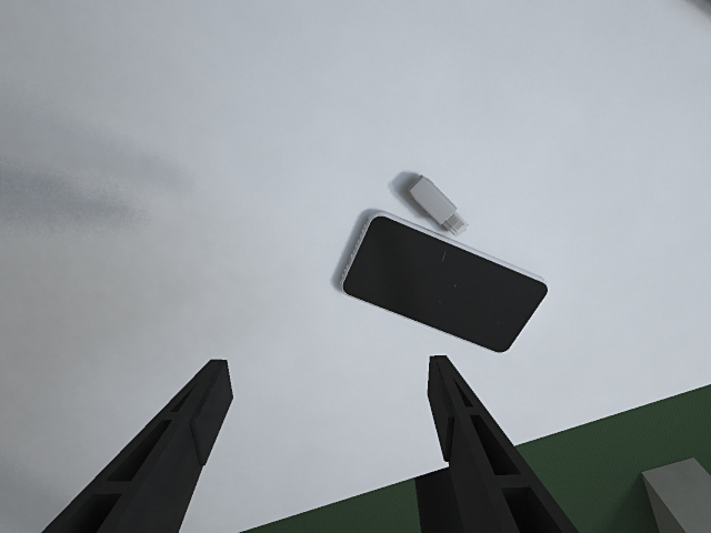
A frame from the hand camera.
**Question:** What depth would a depth sensor at the camera report for the phone at pixel x=441, y=283?
**Answer:** 28.1 cm.

**Question:** the depth at the plug at pixel x=437, y=205?
**Answer:** 25.3 cm.

**Question:** Hey, which is nearer the camera, point x=389, y=97 or point x=36, y=288?
**Answer:** Point x=389, y=97.

**Question:** Ranking point x=622, y=90 and point x=278, y=491 by distance from the camera, which comes out farther?
**Answer:** Point x=278, y=491.

